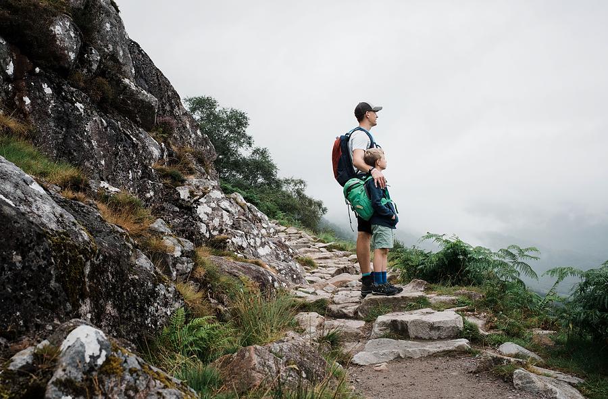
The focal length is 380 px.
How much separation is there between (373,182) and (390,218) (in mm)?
617

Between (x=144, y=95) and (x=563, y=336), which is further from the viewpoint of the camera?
(x=144, y=95)

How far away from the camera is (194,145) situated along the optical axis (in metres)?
13.3

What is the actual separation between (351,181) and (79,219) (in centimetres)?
379

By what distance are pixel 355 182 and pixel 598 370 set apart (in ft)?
12.0

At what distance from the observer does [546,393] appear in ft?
10.6

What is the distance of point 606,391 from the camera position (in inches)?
131

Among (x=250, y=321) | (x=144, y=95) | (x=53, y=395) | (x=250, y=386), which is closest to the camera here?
(x=53, y=395)

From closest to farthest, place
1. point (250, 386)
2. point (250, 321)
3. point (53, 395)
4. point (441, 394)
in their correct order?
point (53, 395) → point (250, 386) → point (441, 394) → point (250, 321)

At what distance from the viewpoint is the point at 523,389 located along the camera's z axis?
3385 millimetres

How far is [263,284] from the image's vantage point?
6527 mm

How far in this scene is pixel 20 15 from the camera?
682 cm

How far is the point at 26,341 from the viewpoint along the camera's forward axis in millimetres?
2234

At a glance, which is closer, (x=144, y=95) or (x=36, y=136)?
(x=36, y=136)

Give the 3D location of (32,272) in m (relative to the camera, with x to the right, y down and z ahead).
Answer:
(-1.78, 0.47, 2.51)

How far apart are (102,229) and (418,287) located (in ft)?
18.3

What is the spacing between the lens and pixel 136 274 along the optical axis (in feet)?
11.9

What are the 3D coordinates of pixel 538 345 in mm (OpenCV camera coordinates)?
(2740, 1712, 4492)

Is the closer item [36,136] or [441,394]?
[441,394]

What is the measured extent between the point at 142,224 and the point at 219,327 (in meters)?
1.95

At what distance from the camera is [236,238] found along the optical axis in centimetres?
887

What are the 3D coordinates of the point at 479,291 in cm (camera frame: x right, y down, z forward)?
(293, 152, 639)

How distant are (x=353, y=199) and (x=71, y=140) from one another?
5.27 metres
